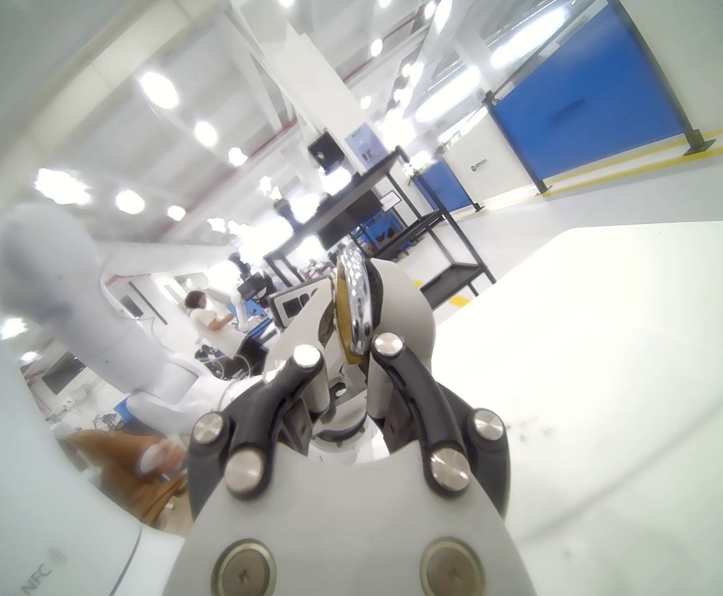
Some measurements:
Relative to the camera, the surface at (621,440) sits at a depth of 22.1 cm.
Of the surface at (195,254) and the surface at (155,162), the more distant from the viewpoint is the surface at (195,254).
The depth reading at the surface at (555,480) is 23.3 cm.
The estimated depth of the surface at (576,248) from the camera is 50.7 cm.
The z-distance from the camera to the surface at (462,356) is 47.6 cm.
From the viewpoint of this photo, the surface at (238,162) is 501.8 cm away.
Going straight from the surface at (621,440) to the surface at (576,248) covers 40.0 cm.
